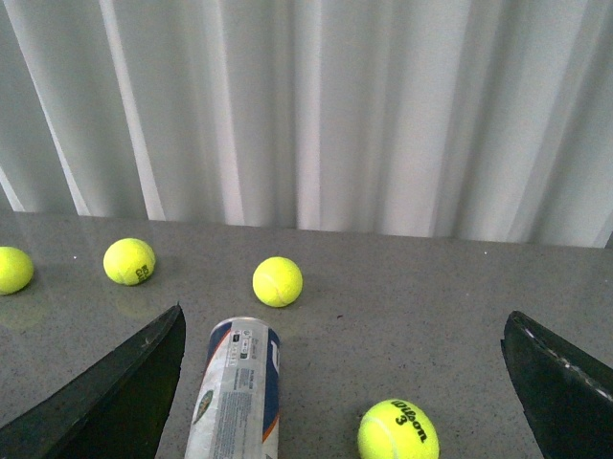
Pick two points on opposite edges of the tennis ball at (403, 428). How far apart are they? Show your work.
Actual size ≈ 6.4 cm
Opposite edges: (358, 428), (435, 428)
Size in the image = 435 − 358 = 77 px
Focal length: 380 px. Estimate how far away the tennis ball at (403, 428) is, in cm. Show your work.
Depth = focal length × actual size ÷ size in the image = 380 × 6.4 ÷ 77 = 31.6 cm
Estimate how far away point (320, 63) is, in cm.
55.0
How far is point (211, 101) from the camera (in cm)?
61.5
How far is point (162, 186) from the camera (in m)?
0.697
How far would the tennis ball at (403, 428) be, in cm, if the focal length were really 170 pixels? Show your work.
Depth = focal length × actual size ÷ size in the image = 170 × 6.4 ÷ 77 = 14.1 cm
